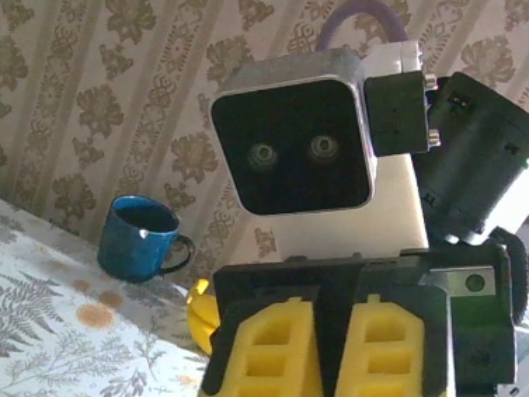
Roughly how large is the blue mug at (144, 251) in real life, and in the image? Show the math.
Physical size ≈ 11.1 cm
Endpoints: (134, 282), (160, 204)
Size in the image = √((160 − 134)² + (282 − 204)²) = 82 px
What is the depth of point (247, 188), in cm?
16.5
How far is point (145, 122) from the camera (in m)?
0.731
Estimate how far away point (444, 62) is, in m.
0.656
